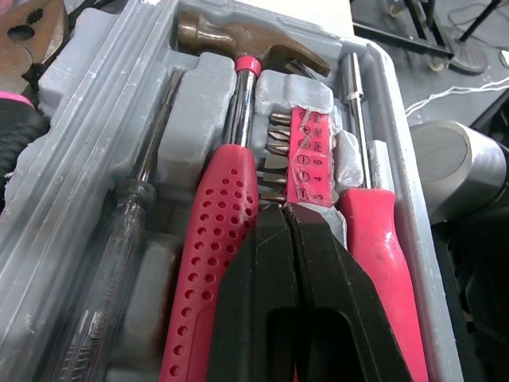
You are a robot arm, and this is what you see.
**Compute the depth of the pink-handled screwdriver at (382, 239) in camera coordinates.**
10.4 centimetres

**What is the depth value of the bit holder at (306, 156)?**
12.0 centimetres

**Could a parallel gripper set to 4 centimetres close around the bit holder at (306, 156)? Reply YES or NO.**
YES

